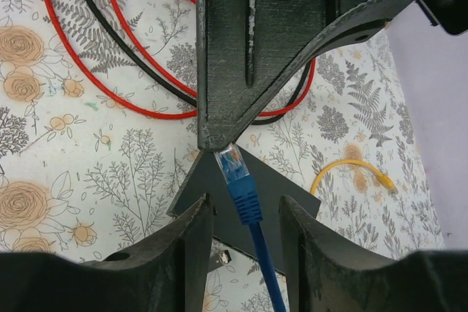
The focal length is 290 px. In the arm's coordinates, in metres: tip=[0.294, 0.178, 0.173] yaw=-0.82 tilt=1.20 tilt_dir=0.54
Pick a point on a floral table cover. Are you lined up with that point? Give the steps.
Floral table cover: at (73, 166)
Spot straight below the gripper: (245, 202)
Error right in the image: about -0.087 m
Error up in the image: about 0.050 m
Image right, in the arm's axes = (cos(yaw), sin(yaw)) = (cos(-0.82), sin(-0.82)) = (0.682, -0.731)
Image up, in the arm's axes = (-sin(yaw), cos(yaw)) = (0.731, 0.682)
Move = error right * image right + error up * image up = -0.087 * (0.682, -0.731) + 0.050 * (0.731, 0.682) = (-0.023, 0.098) m
Goal = tip + move = (0.294, 0.178) + (-0.023, 0.098) = (0.271, 0.276) m
Length of the move = sqrt((-0.023)^2 + 0.098^2) = 0.101 m
Lined up (within 0.02 m)? 0.101 >= 0.02, so no
